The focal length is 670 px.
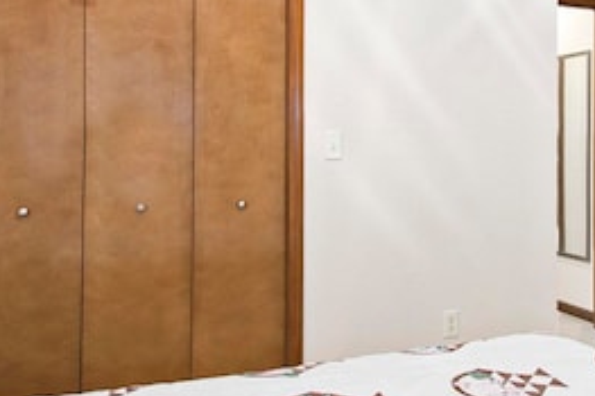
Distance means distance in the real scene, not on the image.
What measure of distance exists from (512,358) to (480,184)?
4.70ft

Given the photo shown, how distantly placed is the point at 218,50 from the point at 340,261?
0.99 metres

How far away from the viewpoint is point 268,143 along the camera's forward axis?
278 centimetres

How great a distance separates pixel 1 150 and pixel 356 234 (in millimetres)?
1335

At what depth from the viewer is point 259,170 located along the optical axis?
2779 millimetres

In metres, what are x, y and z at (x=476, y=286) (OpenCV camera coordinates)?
(0.83, 0.40, 3.01)

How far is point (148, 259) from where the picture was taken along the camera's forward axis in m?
2.70

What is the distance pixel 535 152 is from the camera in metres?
3.04

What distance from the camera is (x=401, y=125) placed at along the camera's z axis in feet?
9.40

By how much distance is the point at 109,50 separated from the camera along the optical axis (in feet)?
8.50

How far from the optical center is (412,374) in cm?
161

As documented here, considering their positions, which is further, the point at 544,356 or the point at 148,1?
the point at 148,1

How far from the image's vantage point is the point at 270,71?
9.03ft

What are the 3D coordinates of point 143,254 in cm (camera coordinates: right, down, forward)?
(-55, 20, 269)

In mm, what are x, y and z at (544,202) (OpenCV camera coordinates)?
(1191, 24, 3070)

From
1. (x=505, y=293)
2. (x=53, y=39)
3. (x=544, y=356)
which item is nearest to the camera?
(x=544, y=356)

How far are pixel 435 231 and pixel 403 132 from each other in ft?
1.54

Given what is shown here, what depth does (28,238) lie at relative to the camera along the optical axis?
102 inches

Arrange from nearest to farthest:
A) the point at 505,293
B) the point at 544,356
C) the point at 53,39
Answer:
the point at 544,356, the point at 53,39, the point at 505,293

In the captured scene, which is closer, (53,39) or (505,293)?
(53,39)

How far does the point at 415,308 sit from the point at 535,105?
43.8 inches

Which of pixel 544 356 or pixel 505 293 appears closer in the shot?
pixel 544 356

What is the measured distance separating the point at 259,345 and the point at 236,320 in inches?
5.6
